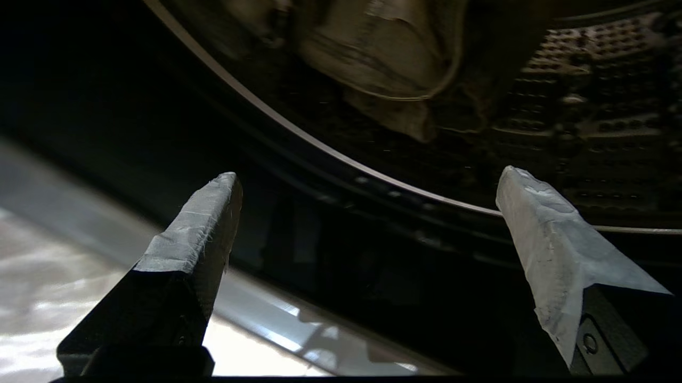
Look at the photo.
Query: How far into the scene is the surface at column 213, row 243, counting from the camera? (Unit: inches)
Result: 3.6 in
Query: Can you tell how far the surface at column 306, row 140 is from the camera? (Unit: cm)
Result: 22.0 cm
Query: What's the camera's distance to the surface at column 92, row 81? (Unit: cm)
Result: 16.9 cm
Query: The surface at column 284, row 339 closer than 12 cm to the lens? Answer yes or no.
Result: No
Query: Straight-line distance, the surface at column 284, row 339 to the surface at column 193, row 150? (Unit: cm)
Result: 14.5 cm
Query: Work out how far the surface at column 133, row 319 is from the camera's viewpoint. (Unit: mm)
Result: 65 mm
